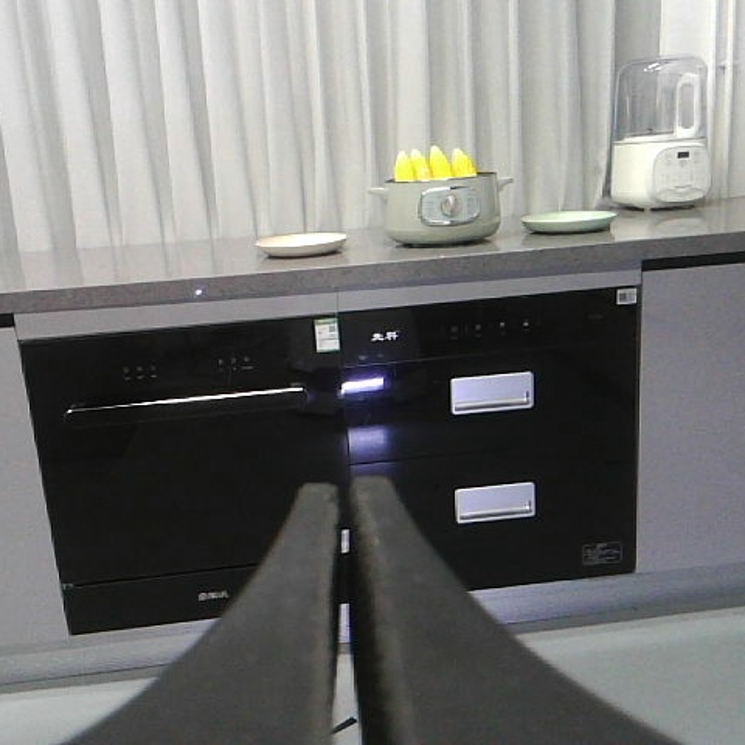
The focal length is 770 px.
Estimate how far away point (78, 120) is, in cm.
193.3
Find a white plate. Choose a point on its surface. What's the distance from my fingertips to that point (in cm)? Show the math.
Where the fingertips would meet: pixel (343, 534), depth ≈ 12.0 cm
White plate: pixel (298, 244), depth ≈ 165.4 cm
Ahead = object depth - fingertip depth = 165.4 - 12.0 = 153.4 cm
Right of the fingertips ≈ -9.3 cm
Down from the fingertips ≈ -23.7 cm
Straight-line distance = √(ahead² + right² + down²) = √(153.4² + (-9.3)² + (-23.7)²) = 155.5 cm
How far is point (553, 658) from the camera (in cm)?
156.3
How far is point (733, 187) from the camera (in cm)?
210.2
